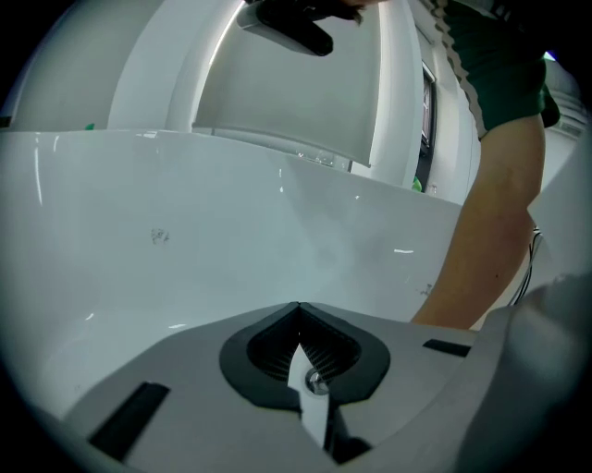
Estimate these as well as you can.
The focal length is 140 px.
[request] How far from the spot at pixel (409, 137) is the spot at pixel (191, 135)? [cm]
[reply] 70.7 cm
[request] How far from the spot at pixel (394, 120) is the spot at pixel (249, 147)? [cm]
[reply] 65.2 cm
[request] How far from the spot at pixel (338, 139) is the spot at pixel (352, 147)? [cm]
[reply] 8.1 cm
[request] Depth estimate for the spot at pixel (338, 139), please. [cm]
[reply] 49.2 cm
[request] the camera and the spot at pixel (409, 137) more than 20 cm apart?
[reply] yes
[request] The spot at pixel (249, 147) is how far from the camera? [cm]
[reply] 23.2 cm
